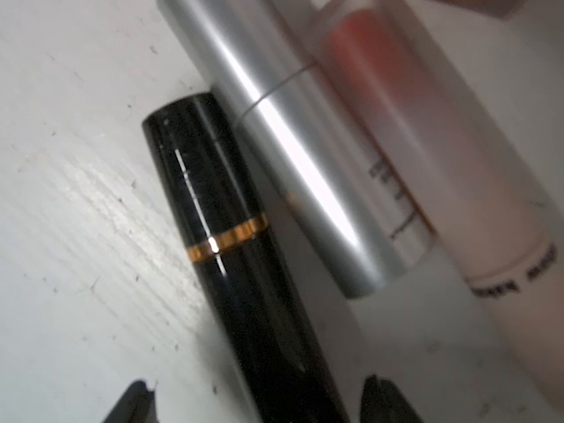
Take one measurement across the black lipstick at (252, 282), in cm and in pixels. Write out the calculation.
Actual size ≈ 1.9 cm
Endpoints: (209, 300), (287, 268)
Size in the image = √((287 - 209)² + (300 - 268)²) = 84 px
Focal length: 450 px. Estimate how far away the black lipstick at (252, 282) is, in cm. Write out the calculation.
Distance = focal length · actual size / size in the image = 450 · 1.9 / 84 = 10.2 cm
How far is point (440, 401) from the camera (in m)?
0.10
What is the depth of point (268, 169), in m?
0.10
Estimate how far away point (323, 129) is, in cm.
9.2
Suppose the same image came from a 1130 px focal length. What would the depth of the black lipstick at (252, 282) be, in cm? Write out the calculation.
Distance = focal length · actual size / size in the image = 1130 · 1.9 / 84 = 25.6 cm
